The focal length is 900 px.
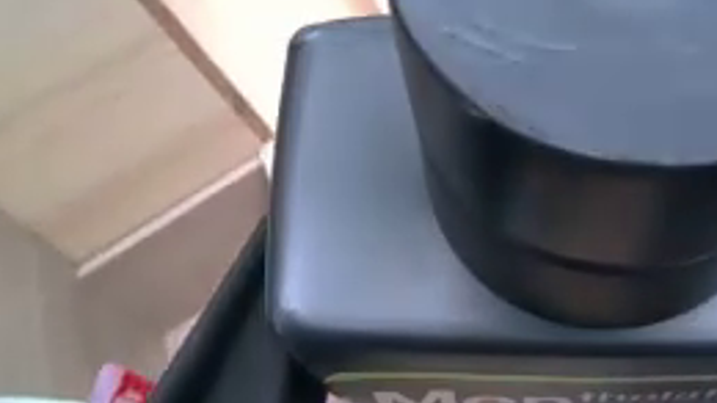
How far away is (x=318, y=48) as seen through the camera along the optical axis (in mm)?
97

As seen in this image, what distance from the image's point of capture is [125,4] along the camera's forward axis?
0.817 m

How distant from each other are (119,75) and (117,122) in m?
0.051

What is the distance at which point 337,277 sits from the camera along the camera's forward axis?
0.290 feet

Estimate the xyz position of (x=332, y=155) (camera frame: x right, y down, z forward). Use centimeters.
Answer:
(-0.2, -0.4, 9.3)

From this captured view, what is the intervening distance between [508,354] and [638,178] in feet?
0.106

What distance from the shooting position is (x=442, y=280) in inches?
3.40

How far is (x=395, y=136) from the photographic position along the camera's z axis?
0.300 ft

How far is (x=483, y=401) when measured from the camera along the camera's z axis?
0.099 metres

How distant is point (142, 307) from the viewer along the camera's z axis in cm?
102.4

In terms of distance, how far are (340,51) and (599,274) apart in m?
0.040

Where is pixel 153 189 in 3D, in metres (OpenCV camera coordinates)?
(-0.202, -0.011, 0.951)

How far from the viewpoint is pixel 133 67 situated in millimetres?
858

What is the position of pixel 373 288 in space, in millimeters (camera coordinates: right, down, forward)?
(2, 8, 87)

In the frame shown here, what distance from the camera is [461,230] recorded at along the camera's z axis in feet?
0.261
